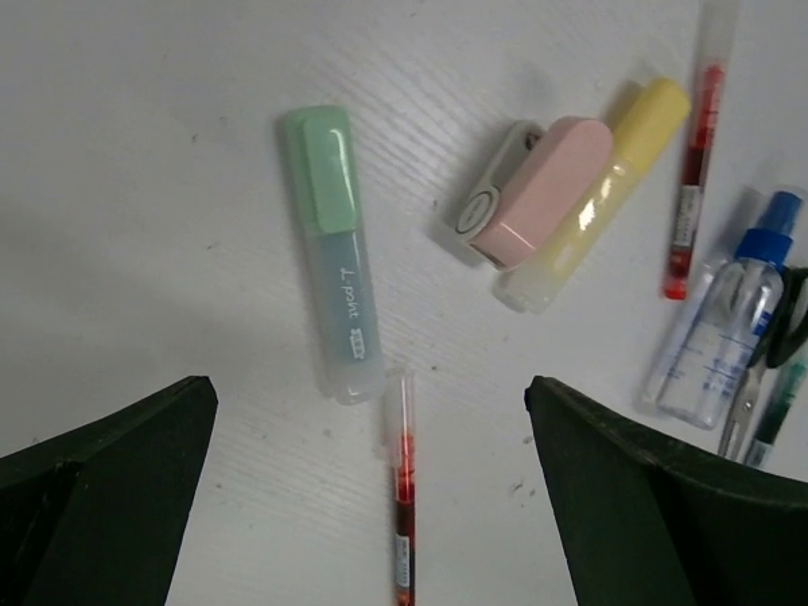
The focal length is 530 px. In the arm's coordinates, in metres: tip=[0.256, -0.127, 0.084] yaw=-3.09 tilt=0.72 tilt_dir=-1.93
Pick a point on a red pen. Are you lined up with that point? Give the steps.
Red pen: pixel (713, 22)
Where the gripper would land if lowered straight down: (317, 328)
Error right in the picture ~ 0.191 m
Error up in the picture ~ 0.131 m
Picture right, in the arm's axes = (cos(yaw), sin(yaw)) = (cos(-3.09), sin(-3.09)) = (-0.999, -0.052)
Picture up, in the arm's axes = (-sin(yaw), cos(yaw)) = (0.052, -0.999)
Move = error right * picture right + error up * picture up = 0.191 * (-0.999, -0.052) + 0.131 * (0.052, -0.999) = (-0.184, -0.141) m
New position = tip + move = (0.256, -0.127) + (-0.184, -0.141) = (0.072, -0.268) m
Distance to move = sqrt((-0.184)**2 + (-0.141)**2) = 0.232 m
Lined up (within 0.02 m)? 0.232 >= 0.02, so no
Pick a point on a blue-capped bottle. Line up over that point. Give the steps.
Blue-capped bottle: pixel (745, 291)
Where the gripper would land if lowered straight down: (317, 328)
Error right in the picture ~ 0.215 m
Error up in the picture ~ 0.005 m
Picture right, in the arm's axes = (cos(yaw), sin(yaw)) = (cos(-3.09), sin(-3.09)) = (-0.999, -0.052)
Picture up, in the arm's axes = (-sin(yaw), cos(yaw)) = (0.052, -0.999)
Move = error right * picture right + error up * picture up = 0.215 * (-0.999, -0.052) + 0.005 * (0.052, -0.999) = (-0.215, -0.016) m
New position = tip + move = (0.256, -0.127) + (-0.215, -0.016) = (0.041, -0.143) m
Distance to move = sqrt((-0.215)**2 + (-0.016)**2) = 0.216 m
Lined up already (within 0.02 m)? 0.216 >= 0.02, so no
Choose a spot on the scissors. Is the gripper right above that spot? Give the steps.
Scissors: pixel (781, 341)
Where the gripper would land if lowered straight down: (317, 328)
Error right in the picture ~ 0.272 m
Error up in the picture ~ -0.031 m
Picture right, in the arm's axes = (cos(yaw), sin(yaw)) = (cos(-3.09), sin(-3.09)) = (-0.999, -0.052)
Picture up, in the arm's axes = (-sin(yaw), cos(yaw)) = (0.052, -0.999)
Move = error right * picture right + error up * picture up = 0.272 * (-0.999, -0.052) + (-0.031) * (0.052, -0.999) = (-0.273, 0.017) m
New position = tip + move = (0.256, -0.127) + (-0.273, 0.017) = (-0.017, -0.110) m
Distance to move = sqrt((-0.273)**2 + 0.017**2) = 0.274 m
Lined up (within 0.02 m)? 0.274 >= 0.02, so no
